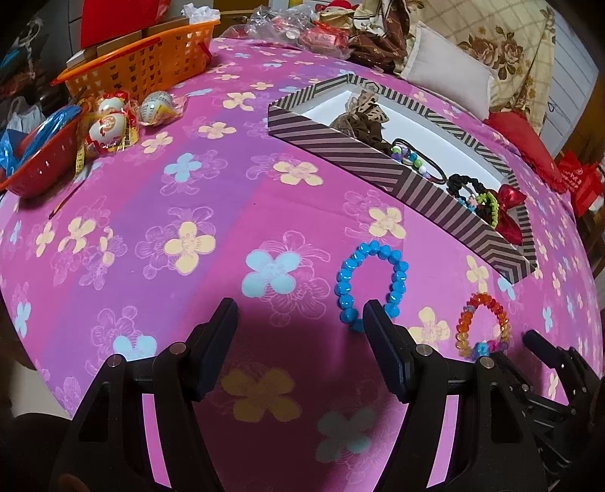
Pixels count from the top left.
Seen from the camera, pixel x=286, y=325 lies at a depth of 0.135 m.
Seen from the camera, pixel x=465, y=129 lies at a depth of 0.366 m.
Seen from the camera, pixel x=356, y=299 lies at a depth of 0.149 m.
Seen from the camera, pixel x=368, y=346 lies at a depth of 0.134 m.
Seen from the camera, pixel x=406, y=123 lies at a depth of 0.307 m.
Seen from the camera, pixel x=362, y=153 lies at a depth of 0.190 m.
